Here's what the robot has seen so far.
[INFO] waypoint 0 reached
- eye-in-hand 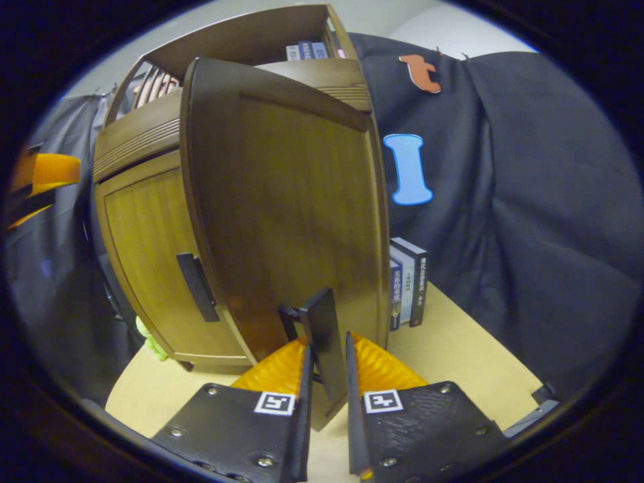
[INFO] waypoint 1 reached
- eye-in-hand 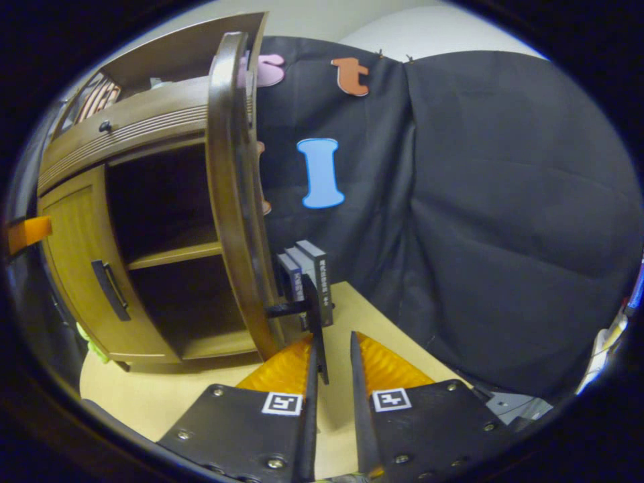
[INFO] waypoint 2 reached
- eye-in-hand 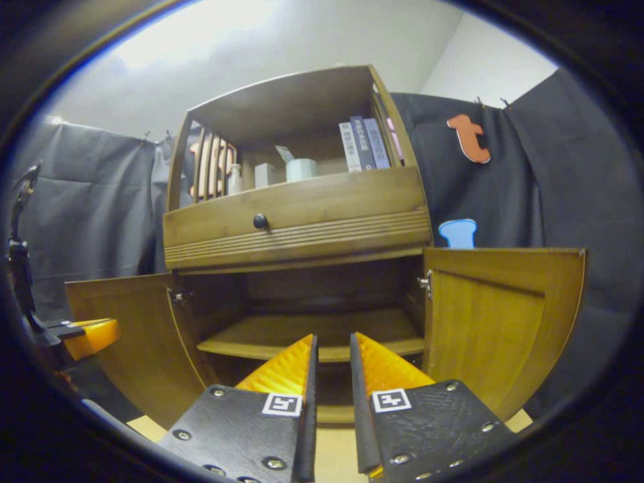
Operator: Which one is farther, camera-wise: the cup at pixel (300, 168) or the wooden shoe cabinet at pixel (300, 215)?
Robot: the cup
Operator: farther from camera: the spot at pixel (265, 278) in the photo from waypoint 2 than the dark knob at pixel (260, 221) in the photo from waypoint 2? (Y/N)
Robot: Y.
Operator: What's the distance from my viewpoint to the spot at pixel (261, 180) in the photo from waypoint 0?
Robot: 12.3 centimeters or so.
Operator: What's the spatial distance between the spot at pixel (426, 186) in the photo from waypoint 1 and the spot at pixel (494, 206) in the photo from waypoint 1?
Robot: Straight line: 31.0 centimeters.
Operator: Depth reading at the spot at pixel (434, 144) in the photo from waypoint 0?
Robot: Somewhere near 68.0 centimeters.
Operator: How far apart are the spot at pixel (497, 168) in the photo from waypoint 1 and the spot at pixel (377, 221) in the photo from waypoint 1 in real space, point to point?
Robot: Approximately 55.4 centimeters.
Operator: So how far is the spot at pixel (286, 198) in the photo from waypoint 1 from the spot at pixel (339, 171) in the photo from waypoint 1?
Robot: That's roughly 24.2 centimeters.
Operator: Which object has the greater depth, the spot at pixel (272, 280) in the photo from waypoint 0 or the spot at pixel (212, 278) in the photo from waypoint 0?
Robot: The farther one is the spot at pixel (272, 280) in the photo from waypoint 0.
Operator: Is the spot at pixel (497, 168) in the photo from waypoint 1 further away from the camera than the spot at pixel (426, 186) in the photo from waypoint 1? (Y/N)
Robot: N.
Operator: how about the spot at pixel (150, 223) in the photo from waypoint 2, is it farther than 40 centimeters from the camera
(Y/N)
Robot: Y.
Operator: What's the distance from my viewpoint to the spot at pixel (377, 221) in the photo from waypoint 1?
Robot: 89.6 centimeters.
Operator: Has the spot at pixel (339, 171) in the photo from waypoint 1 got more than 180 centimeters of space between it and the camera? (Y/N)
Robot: N.
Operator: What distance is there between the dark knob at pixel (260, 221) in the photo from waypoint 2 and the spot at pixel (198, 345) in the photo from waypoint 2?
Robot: Straight line: 42.9 centimeters.
